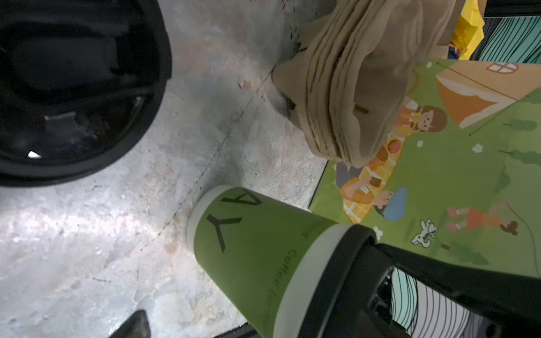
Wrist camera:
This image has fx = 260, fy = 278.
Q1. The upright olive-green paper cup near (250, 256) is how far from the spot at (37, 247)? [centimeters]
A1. 10.7

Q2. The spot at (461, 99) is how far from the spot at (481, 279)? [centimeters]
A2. 21.8

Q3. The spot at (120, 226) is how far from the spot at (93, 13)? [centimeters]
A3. 11.1

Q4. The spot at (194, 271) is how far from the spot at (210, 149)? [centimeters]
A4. 9.6

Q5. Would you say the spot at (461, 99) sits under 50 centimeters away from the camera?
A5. yes

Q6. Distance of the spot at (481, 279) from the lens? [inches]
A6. 5.2

